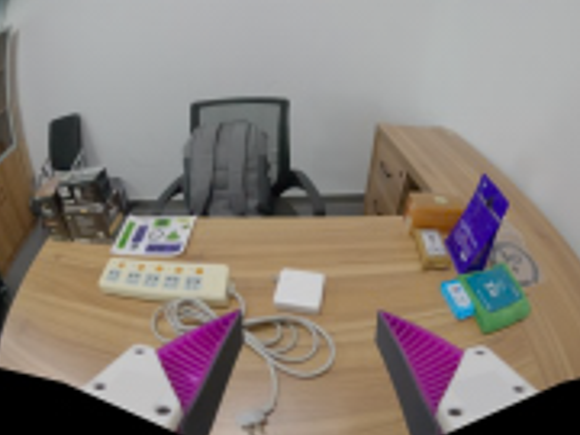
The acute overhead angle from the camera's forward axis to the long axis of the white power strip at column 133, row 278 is 89 degrees.
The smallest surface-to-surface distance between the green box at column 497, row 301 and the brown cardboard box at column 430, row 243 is 5.3 centimeters.
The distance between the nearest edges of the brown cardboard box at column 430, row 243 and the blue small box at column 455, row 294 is 4.9 centimeters.
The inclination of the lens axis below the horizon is 38 degrees.
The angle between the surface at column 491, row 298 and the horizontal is 2 degrees.
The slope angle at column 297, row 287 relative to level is 1 degree.
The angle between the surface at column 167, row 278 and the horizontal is 1 degree.
